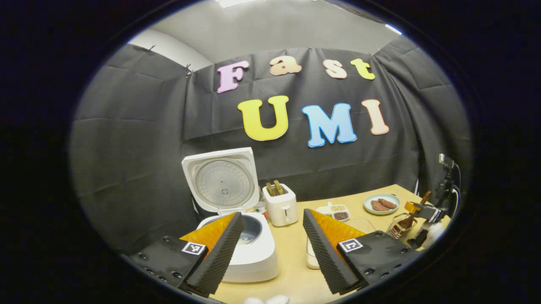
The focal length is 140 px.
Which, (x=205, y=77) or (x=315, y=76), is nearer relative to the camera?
(x=315, y=76)

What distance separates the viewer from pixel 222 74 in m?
0.98

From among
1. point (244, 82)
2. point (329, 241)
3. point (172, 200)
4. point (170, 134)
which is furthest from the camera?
point (244, 82)

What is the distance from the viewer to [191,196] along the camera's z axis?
3.052 feet

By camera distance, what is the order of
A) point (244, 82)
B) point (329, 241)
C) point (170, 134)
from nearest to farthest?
point (329, 241), point (170, 134), point (244, 82)

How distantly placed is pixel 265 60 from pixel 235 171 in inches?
44.33

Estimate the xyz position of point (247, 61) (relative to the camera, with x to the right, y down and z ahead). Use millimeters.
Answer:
(-215, -963, 952)

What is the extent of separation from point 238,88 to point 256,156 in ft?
2.12

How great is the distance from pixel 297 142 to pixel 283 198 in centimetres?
46.2

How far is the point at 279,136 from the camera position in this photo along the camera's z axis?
90.4 centimetres

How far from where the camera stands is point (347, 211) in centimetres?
53.1

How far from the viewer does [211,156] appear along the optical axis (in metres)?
0.41

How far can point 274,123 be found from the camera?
913 mm

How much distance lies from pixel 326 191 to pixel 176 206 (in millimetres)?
1107

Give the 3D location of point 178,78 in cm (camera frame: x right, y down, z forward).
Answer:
(-89.3, -82.9, 87.4)

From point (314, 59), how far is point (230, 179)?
1.20 m

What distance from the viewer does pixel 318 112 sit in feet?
2.80

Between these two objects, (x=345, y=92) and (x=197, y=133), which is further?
(x=197, y=133)

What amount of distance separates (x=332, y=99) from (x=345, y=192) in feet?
2.58

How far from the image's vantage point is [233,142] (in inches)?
37.43

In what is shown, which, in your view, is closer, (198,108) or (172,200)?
(172,200)

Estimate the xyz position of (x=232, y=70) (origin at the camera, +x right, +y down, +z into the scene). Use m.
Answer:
(-0.345, -0.865, 0.977)

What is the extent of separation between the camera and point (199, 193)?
0.45 metres
